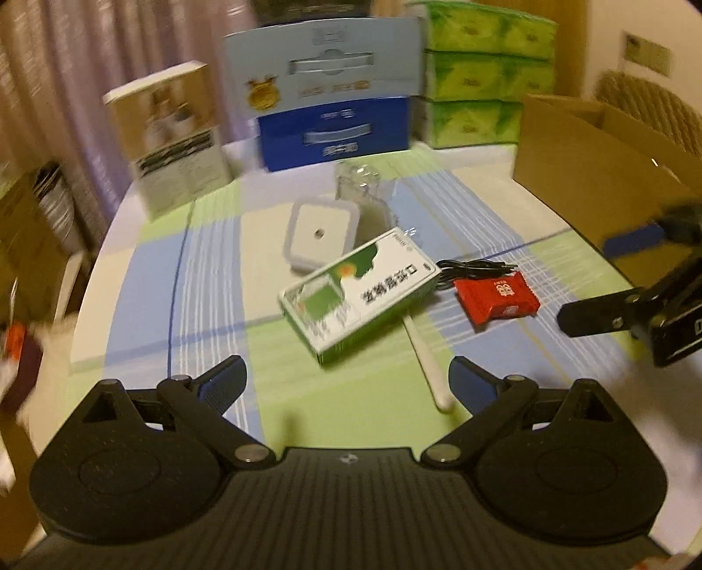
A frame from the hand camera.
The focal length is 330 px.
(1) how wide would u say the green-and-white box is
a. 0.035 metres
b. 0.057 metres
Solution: b.
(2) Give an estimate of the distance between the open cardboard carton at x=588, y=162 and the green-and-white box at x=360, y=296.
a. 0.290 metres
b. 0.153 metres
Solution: a.
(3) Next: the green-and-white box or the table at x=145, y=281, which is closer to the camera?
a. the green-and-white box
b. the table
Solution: a.
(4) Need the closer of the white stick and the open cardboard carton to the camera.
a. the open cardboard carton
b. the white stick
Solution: b.
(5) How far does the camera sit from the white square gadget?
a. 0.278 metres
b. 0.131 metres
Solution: a.
